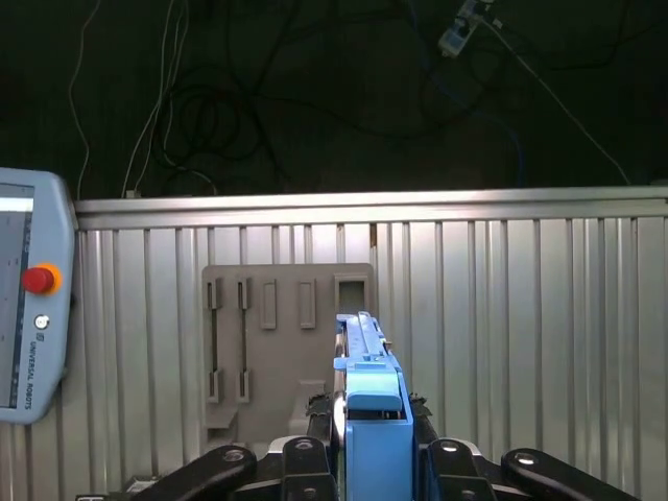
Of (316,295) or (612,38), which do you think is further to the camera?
(612,38)

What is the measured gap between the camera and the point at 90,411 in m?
0.514

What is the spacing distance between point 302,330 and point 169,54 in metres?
1.236

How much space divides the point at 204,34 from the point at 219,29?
0.054 meters

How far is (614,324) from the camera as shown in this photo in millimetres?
500

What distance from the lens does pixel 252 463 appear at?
4.10 inches

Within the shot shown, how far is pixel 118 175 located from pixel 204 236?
40.92 inches

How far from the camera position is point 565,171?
1.322 meters

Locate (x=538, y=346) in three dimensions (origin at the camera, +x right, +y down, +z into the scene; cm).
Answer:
(25.0, 11.0, 50.2)

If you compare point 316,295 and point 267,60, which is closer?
point 316,295

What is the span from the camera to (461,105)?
1.314 metres

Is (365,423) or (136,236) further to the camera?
(136,236)

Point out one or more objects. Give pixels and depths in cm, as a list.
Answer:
- disk (367,401): 13.1 cm
- table (522,314): 50.2 cm

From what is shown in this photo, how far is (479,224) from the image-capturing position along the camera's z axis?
19.76 inches

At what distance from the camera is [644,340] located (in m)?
0.500

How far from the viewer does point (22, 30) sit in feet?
4.477

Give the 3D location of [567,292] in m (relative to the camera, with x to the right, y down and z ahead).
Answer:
(0.285, 0.045, 0.501)

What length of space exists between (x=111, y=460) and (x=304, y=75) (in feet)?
3.856
